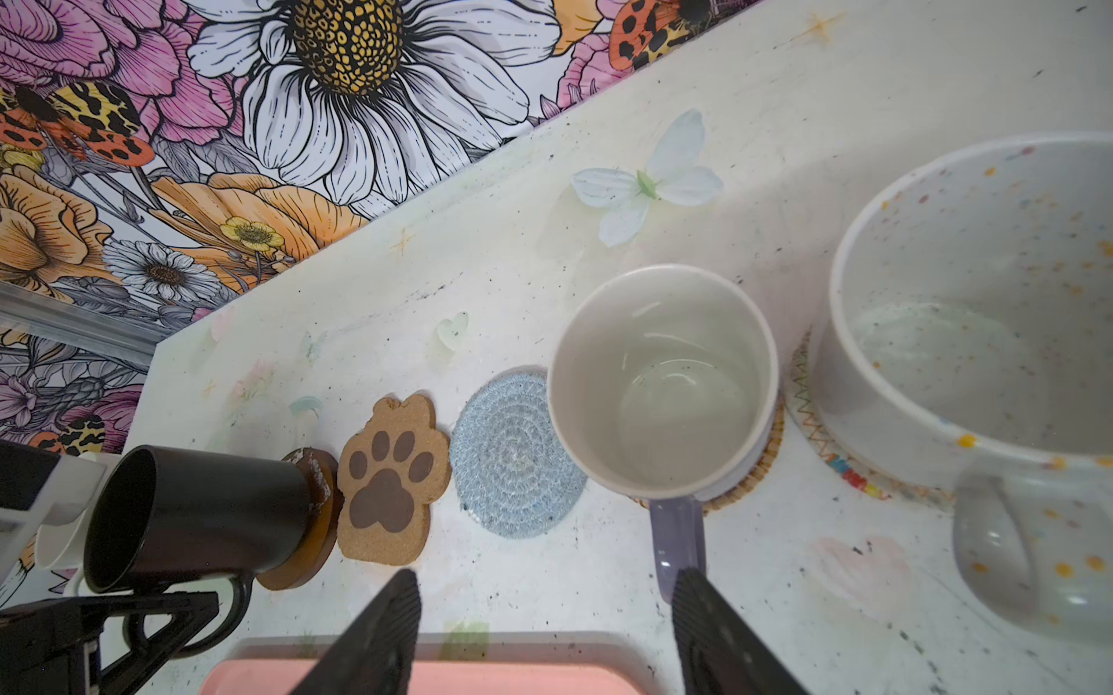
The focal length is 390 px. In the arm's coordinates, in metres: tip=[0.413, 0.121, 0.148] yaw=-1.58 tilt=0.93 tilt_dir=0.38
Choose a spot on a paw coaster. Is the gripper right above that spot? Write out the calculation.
Paw coaster: at (396, 471)
Going straight down, the gripper lands at: (665, 554)
Offset right in the picture ≈ -0.197 m
Offset up in the picture ≈ 0.047 m
Picture right, in the arm's axes = (cos(yaw), sin(yaw)) = (cos(-1.58), sin(-1.58)) = (-0.009, -1.000)
Picture up, in the arm's axes = (-sin(yaw), cos(yaw)) = (1.000, -0.009)
Move = offset right · picture right + offset up · picture up = -0.197 · (-0.009, -1.000) + 0.047 · (1.000, -0.009) = (0.049, 0.197) m
Goal = tip + move = (0.413, 0.121) + (0.049, 0.197) = (0.462, 0.318) m
Length of the move = √(0.049² + 0.197²) = 0.203 m
Lined up (within 0.02 m)? 0.203 ≥ 0.02, so no
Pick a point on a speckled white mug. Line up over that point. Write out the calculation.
Speckled white mug: at (960, 351)
Going straight down, the gripper lands at: (665, 554)
Offset right in the picture ≈ 0.137 m
Offset up in the picture ≈ 0.081 m
Picture right, in the arm's axes = (cos(yaw), sin(yaw)) = (cos(-1.58), sin(-1.58)) = (-0.009, -1.000)
Picture up, in the arm's axes = (-sin(yaw), cos(yaw)) = (1.000, -0.009)
Move = offset right · picture right + offset up · picture up = 0.137 · (-0.009, -1.000) + 0.081 · (1.000, -0.009) = (0.080, -0.138) m
Goal = tip + move = (0.413, 0.121) + (0.080, -0.138) = (0.493, -0.017) m
Length of the move = √(0.080² + (-0.138)²) = 0.160 m
Lined up before the move (within 0.02 m)? 0.160 ≥ 0.02, so no
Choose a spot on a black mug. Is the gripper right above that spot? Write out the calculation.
Black mug: at (195, 515)
Going straight down, the gripper lands at: (665, 554)
Offset right in the picture ≈ -0.269 m
Offset up in the picture ≈ 0.016 m
Picture right, in the arm's axes = (cos(yaw), sin(yaw)) = (cos(-1.58), sin(-1.58)) = (-0.009, -1.000)
Picture up, in the arm's axes = (-sin(yaw), cos(yaw)) = (1.000, -0.009)
Move = offset right · picture right + offset up · picture up = -0.269 · (-0.009, -1.000) + 0.016 · (1.000, -0.009) = (0.018, 0.269) m
Goal = tip + move = (0.413, 0.121) + (0.018, 0.269) = (0.431, 0.390) m
Length of the move = √(0.018² + 0.269²) = 0.270 m
Lined up (within 0.02 m)? 0.270 ≥ 0.02, so no
